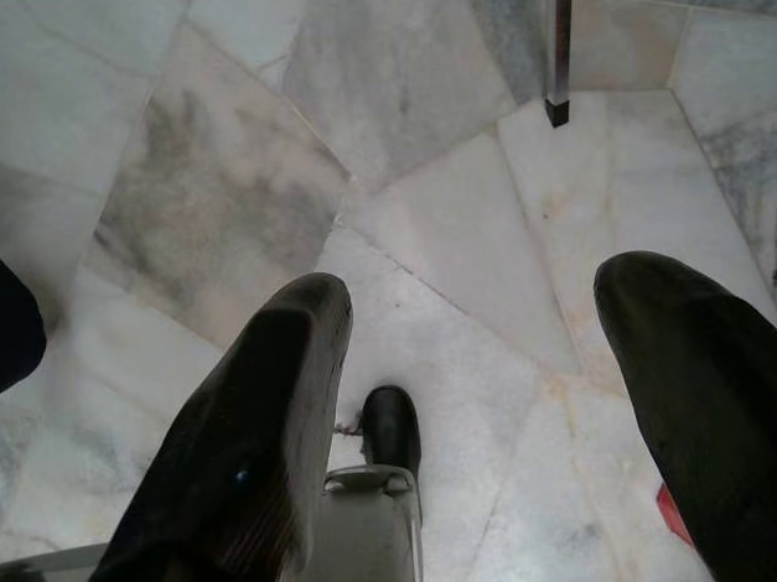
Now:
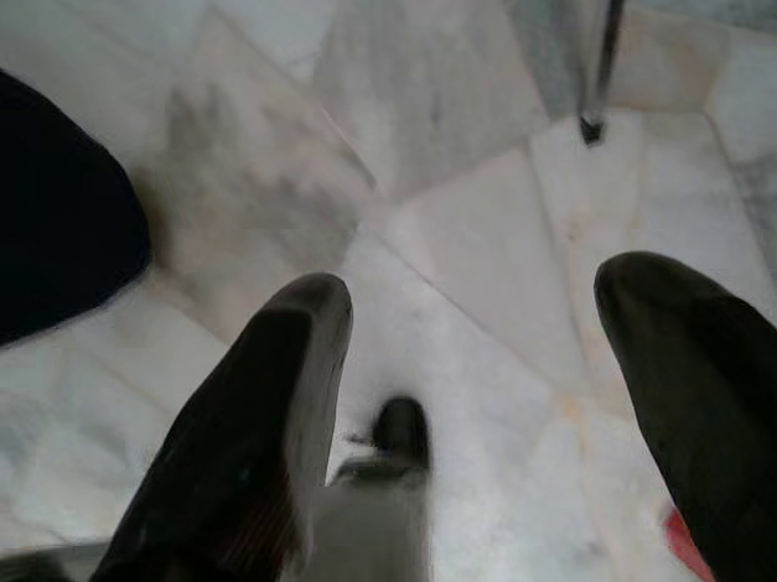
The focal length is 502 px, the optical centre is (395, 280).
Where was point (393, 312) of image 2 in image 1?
[374, 302]
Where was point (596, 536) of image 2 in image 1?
[592, 517]
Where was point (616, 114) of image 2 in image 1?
[580, 95]
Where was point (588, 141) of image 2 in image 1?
[554, 123]
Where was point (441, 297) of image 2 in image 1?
[421, 284]
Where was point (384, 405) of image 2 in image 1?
[370, 394]
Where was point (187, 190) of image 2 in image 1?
[167, 194]
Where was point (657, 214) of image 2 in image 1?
[629, 189]
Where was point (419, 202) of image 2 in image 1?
[393, 192]
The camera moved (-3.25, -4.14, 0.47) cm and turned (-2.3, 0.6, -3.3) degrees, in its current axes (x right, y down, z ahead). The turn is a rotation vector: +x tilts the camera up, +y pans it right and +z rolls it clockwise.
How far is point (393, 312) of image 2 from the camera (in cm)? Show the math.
Same point in image 1: (374, 302)
Lens distortion: small
Corrected for the turn = (374, 302) rotated by (2.3, -0.6, 3.3) degrees = (368, 280)
Parallax in y = 280 - 312 = -32 px
Pixels from centre = 280 - 280 = 0 px
Depth = (focal length * move down - pixels from centre * move ahead) / parallax = (502 * (-4.14) - 0 * 0.47) / (-32) = (-2078.28 - 0) / (-32) = -2078.28 / (-32) = 64.9 cm
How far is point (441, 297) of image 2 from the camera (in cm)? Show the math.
Same point in image 1: (421, 284)
Lens distortion: small
Corrected for the turn = (421, 284) rotated by (2.3, -0.6, 3.3) degrees = (416, 265)
Parallax in y = 265 - 297 = -32 px
Pixels from centre = 265 - 280 = -15 px
Depth = (focal length * move down - pixels from centre * move ahead) / parallax = (502 * (-4.14) - (-15) * 0.47) / (-32) = (-2078.28 - (-7.05)) / (-32) = -2071.23 / (-32) = 64.7 cm
